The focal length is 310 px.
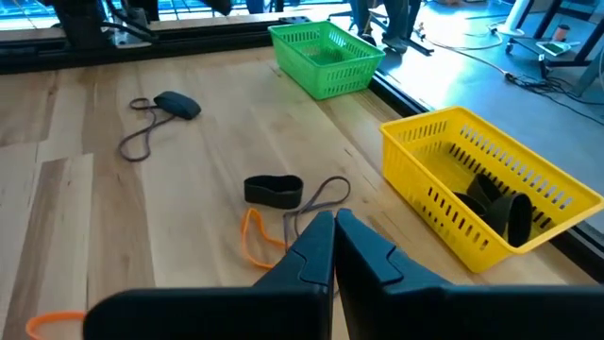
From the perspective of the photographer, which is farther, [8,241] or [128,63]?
[128,63]

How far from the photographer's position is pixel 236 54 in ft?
1.718

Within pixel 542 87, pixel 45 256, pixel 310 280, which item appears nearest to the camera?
pixel 310 280

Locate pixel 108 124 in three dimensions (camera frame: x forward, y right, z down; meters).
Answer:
(0.355, -0.233, -0.053)

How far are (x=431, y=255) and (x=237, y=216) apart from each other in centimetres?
16.9

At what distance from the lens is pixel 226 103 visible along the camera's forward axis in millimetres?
404

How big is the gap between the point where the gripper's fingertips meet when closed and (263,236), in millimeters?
159

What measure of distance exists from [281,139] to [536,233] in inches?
10.43

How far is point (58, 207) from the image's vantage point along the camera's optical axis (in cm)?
26.3

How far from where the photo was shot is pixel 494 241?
20.6cm

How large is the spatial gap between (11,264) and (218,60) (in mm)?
375

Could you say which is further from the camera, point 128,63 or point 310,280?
point 128,63

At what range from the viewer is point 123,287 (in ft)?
0.711

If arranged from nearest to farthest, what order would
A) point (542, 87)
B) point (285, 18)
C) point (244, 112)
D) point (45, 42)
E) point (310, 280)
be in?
point (310, 280) → point (244, 112) → point (45, 42) → point (285, 18) → point (542, 87)

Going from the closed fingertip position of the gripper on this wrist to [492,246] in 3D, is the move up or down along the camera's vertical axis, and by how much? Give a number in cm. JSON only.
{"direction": "down", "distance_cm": 3.5}

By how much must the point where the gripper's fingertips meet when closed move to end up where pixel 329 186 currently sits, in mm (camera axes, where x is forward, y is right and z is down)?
(196, 11, -2)

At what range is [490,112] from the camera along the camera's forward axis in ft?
6.850

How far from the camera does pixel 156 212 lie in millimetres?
267

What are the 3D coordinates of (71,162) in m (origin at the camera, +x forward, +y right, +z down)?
(0.304, -0.236, -0.007)

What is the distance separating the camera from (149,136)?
343mm

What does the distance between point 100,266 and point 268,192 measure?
0.453 feet

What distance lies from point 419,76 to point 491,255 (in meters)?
2.502

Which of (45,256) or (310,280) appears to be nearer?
(310,280)

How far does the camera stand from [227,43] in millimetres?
530

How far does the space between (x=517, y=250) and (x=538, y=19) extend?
13.582ft

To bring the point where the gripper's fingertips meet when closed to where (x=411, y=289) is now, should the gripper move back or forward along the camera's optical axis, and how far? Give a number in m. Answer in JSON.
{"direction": "back", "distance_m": 0.053}

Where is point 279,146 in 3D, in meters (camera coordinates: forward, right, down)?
(0.347, -0.031, -0.026)
